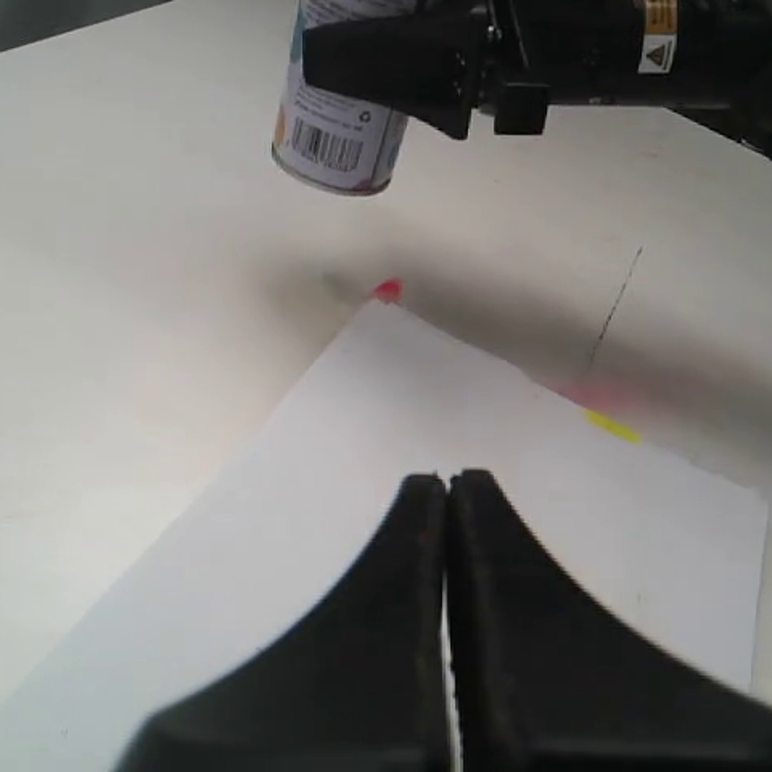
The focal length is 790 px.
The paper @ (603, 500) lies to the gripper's right.
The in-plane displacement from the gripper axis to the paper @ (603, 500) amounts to 3.0 inches to the right and 5.1 inches down.
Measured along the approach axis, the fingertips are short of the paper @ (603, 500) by 9.1 inches.
